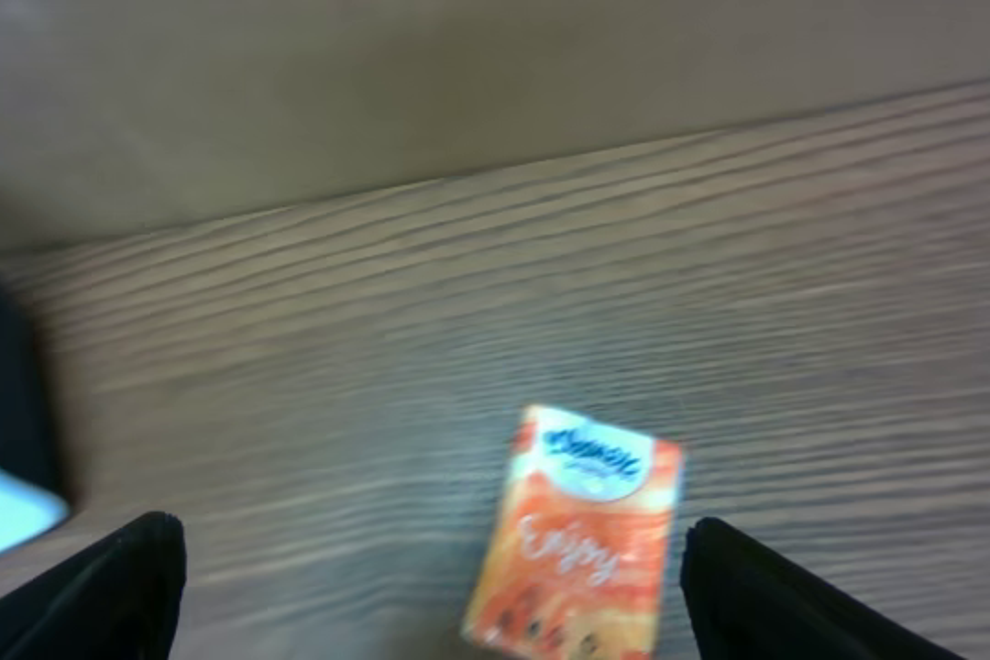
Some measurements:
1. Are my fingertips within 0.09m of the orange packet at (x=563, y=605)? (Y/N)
N
